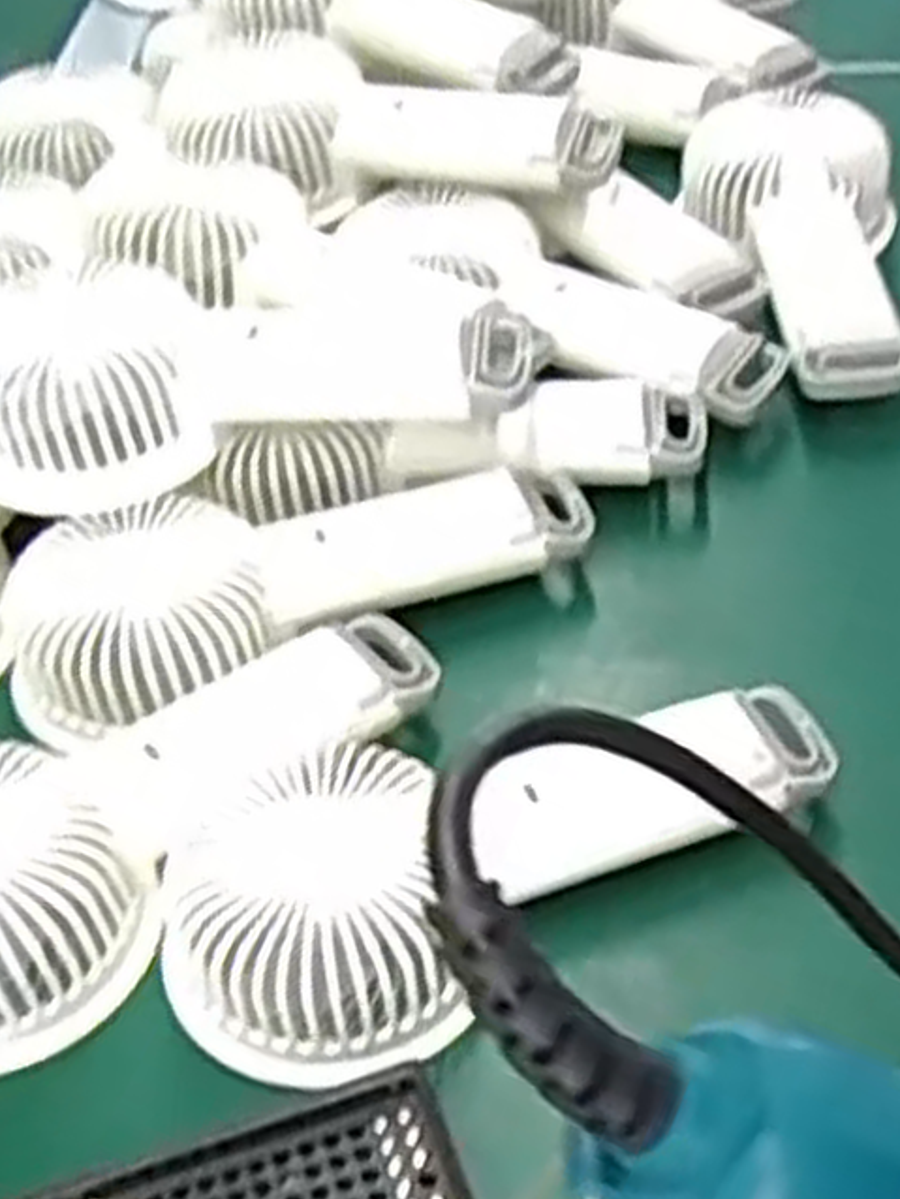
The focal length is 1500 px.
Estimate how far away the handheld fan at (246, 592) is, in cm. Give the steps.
Endpoints: (12, 703), (581, 491)
Actual span ≈ 19.0 cm
Span in the image = sqrt((581 - 12)^2 + (703 - 491)^2) = 607 px
Depth = focal length * actual span / span in the image = 1500 * 19.0 / 607 = 47.0 cm
